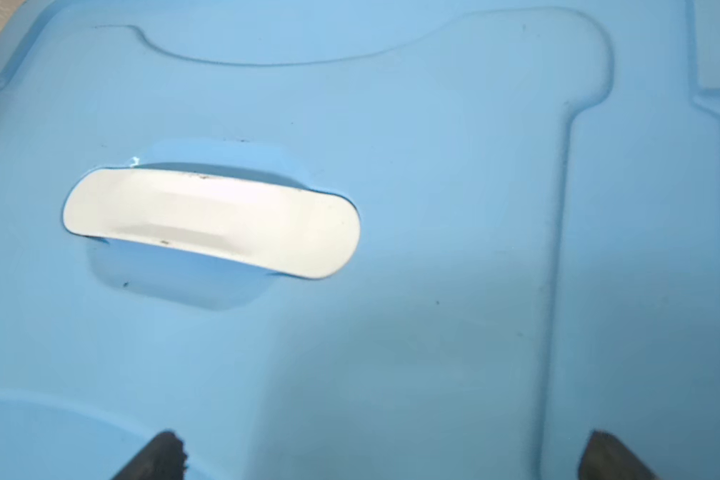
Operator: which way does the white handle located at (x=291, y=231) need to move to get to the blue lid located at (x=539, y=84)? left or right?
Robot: right
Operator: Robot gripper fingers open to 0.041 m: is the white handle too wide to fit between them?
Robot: No
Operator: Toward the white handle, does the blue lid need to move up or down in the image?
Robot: down
